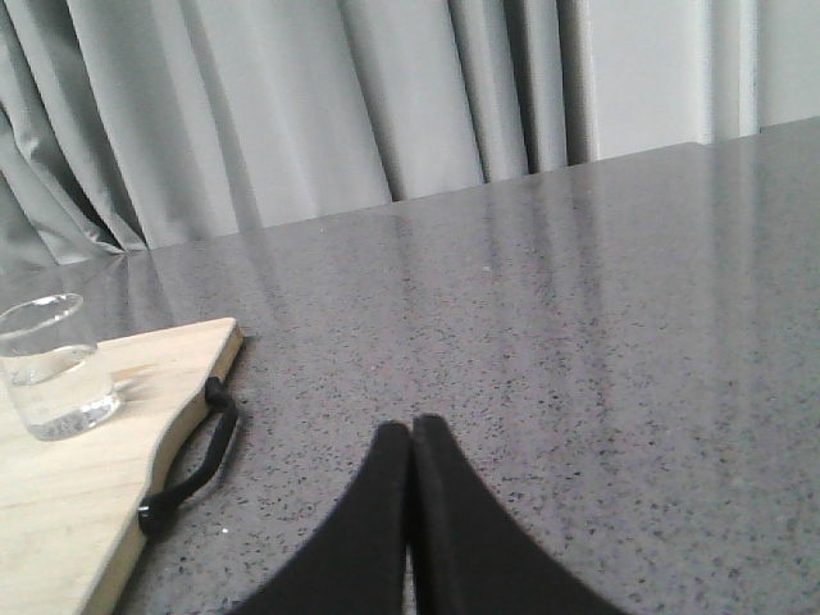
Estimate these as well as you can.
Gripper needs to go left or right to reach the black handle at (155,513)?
Going by the photo, left.
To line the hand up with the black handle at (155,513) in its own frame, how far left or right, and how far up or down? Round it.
Move the gripper 10 cm left and 10 cm down.
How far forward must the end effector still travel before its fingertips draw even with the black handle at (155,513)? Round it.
Something like 11 cm.
